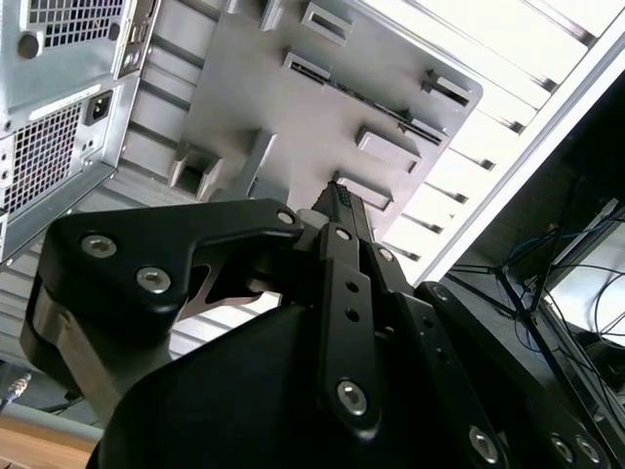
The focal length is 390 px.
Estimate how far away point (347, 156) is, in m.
0.35
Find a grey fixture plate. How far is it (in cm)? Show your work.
Pixel: (248, 93)
Endpoints: (203, 71), (447, 144)
Apparent size = sqrt((447 - 203)^2 + (144 - 71)^2) = 255 px
Actual size: about 21.2 cm
Distance = focal length * actual size / apparent size = 390 * 21.2 / 255 = 32.4 cm
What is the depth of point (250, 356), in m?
0.07
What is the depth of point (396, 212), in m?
0.38
